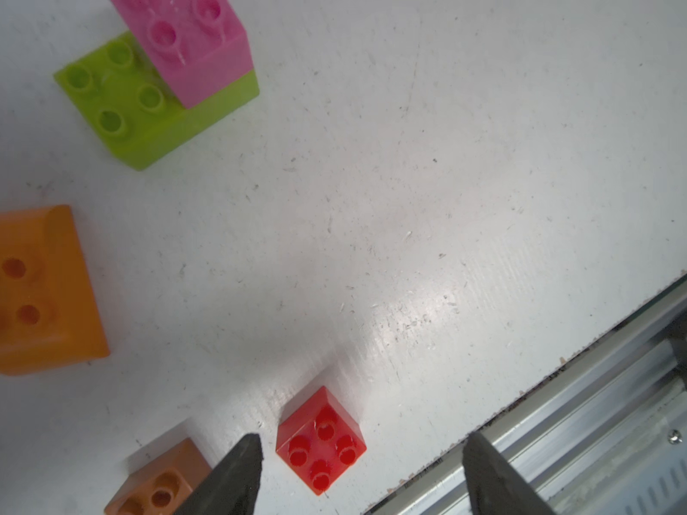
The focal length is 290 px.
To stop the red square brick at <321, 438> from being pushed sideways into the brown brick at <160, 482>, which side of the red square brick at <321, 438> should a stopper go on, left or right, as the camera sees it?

Left

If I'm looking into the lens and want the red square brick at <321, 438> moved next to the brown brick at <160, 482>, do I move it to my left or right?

Right

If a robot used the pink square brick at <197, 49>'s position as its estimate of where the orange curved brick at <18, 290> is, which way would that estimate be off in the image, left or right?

Right

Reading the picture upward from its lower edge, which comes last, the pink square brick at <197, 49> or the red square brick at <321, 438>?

The pink square brick

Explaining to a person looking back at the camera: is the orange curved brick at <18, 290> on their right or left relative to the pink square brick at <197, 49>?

Right

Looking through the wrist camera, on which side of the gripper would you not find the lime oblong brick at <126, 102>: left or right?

Right

